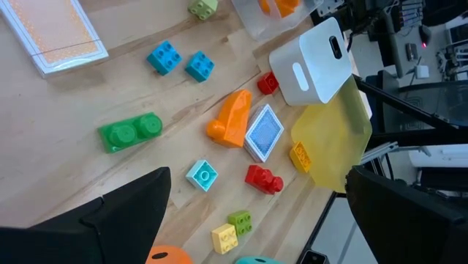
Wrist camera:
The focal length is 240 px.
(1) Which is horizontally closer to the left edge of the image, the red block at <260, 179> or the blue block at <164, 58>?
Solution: The blue block.
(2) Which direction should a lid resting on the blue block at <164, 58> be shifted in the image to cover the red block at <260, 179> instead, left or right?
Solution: Right.
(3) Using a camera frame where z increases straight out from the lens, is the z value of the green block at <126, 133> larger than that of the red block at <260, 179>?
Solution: No.
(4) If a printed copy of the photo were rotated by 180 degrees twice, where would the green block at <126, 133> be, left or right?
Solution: Left.
